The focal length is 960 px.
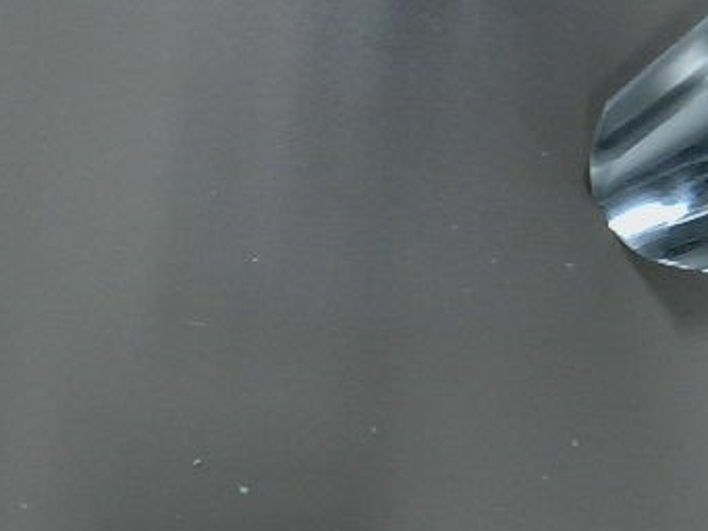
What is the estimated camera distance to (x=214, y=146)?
361 millimetres

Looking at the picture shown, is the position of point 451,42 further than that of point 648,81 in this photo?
Yes

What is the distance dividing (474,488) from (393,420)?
0.037 meters

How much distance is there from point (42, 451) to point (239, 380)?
76 mm

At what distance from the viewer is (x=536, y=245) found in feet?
1.165

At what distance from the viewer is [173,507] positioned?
34.2 centimetres

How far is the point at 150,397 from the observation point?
348 mm

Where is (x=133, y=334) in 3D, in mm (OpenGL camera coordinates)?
(-81, -26, -351)

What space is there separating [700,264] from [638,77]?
0.226 ft

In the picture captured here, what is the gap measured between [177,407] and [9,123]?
0.420ft

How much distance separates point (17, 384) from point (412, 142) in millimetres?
172

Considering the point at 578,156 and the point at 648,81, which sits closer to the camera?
the point at 648,81

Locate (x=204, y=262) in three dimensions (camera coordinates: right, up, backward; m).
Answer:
(-0.056, 0.001, -0.355)

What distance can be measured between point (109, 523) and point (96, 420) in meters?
0.037

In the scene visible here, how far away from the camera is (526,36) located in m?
0.366

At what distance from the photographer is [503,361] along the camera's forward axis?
1.145 ft

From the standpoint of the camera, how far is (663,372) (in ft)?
1.143

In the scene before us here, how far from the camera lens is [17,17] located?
14.52 inches

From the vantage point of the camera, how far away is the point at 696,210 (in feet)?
1.098

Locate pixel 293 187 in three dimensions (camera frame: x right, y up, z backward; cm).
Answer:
(-2.3, 2.9, -35.8)
